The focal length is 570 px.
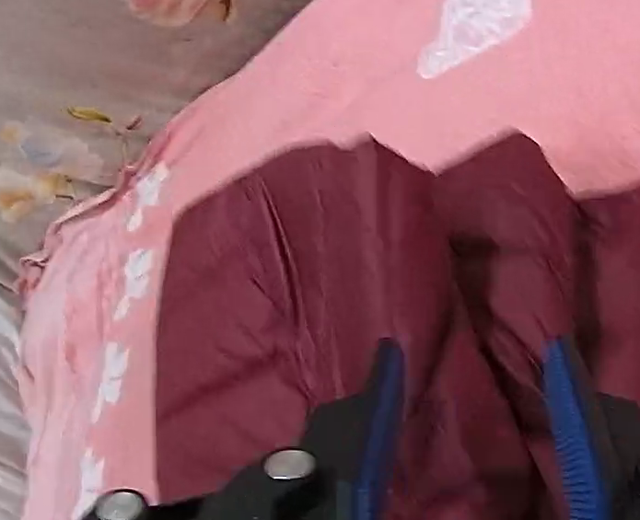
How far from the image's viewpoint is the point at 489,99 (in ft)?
1.13

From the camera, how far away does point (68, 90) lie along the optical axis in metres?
0.75

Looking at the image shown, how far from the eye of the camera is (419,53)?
0.45 metres

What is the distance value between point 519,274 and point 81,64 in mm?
717

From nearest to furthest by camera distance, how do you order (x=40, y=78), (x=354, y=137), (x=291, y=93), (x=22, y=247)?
(x=354, y=137) < (x=291, y=93) < (x=40, y=78) < (x=22, y=247)

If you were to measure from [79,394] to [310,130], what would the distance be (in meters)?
0.54

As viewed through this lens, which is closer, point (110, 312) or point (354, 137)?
point (354, 137)

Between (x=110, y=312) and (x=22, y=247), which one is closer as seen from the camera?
(x=110, y=312)

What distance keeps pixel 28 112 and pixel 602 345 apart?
2.807 ft

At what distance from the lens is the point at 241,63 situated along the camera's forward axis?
2.443 ft

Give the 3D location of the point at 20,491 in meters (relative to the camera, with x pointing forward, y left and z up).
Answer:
(0.855, 0.556, -0.406)

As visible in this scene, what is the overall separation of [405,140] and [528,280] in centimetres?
24.2

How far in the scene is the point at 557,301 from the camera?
17.1cm

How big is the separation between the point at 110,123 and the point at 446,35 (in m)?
0.58

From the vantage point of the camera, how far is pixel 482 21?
1.290 ft

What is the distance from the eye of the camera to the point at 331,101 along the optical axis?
0.55 m

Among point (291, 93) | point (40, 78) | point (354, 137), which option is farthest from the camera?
point (40, 78)

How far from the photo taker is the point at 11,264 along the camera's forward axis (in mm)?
1030

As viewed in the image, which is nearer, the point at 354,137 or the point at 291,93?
the point at 354,137

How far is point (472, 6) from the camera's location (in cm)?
41.4

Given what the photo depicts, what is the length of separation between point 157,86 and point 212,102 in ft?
0.29

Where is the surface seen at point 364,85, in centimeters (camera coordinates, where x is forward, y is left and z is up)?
(50.8, -3.7, 16.0)

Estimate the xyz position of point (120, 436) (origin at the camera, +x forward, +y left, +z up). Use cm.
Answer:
(59.5, 23.3, -19.6)
